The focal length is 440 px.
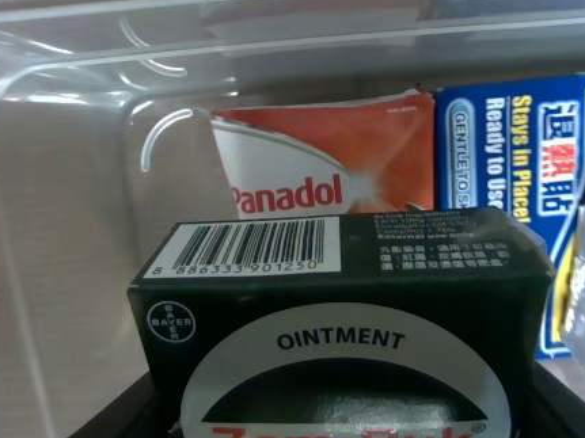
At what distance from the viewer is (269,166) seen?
134mm

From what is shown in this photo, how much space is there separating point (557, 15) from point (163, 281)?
16.8 cm

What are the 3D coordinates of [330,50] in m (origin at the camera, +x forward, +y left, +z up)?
(0.166, -0.015, 0.064)

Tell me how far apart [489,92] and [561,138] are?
0.091 feet

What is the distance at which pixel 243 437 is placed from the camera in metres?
0.072

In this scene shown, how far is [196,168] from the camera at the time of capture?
18.0cm

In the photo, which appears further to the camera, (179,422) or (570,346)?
(570,346)

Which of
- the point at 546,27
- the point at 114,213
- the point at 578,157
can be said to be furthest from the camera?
the point at 114,213

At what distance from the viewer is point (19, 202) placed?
0.189 m

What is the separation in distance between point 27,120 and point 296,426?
0.169 meters

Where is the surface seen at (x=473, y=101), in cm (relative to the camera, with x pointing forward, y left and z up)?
(13.3, -5.6, 3.7)

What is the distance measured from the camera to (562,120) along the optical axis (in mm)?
131

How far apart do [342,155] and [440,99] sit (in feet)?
0.117

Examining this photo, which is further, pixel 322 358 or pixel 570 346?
pixel 570 346

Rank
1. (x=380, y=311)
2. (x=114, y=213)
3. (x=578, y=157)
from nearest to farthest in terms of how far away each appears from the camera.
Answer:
(x=380, y=311)
(x=578, y=157)
(x=114, y=213)

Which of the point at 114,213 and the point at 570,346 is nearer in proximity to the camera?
the point at 570,346

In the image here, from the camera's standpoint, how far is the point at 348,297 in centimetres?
6.2

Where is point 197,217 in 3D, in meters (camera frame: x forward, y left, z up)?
(0.184, 0.038, 0.001)

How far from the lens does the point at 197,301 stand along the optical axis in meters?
0.064

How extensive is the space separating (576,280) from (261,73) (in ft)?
0.440

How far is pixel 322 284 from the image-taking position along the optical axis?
62 mm

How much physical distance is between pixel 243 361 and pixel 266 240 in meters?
0.020

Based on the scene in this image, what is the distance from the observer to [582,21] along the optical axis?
0.152m
